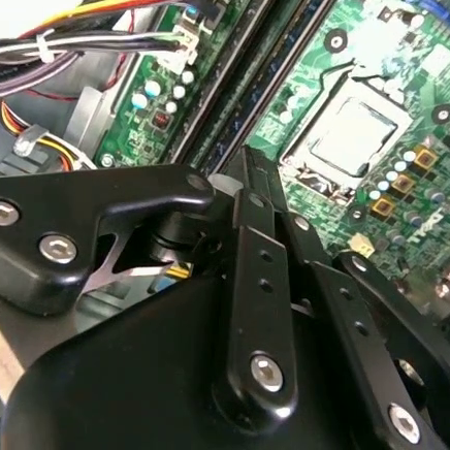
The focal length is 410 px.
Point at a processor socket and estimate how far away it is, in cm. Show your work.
Pixel: (353, 124)
Opposite edges: (308, 186), (374, 89)
Span in pixels = √((374 - 308)² + (186 - 89)²) = 117 px
Actual span ≈ 6.5 cm
Distance = focal length · actual span / span in pixels = 410 · 6.5 / 117 = 22.8 cm
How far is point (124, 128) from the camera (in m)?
0.228
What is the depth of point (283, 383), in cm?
6.4
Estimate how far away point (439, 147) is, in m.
0.236
